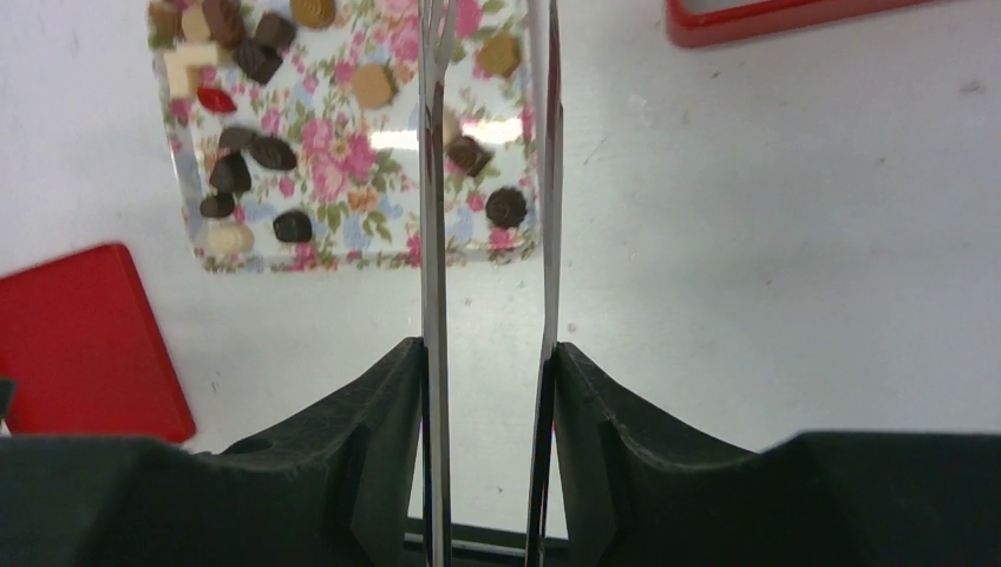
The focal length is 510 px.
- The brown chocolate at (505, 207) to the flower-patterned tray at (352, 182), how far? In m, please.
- 0.123 m
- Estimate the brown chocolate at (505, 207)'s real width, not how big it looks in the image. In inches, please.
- 1.1 in
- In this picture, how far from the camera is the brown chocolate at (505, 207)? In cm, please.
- 34.4 cm
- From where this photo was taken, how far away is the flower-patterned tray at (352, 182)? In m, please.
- 0.382 m
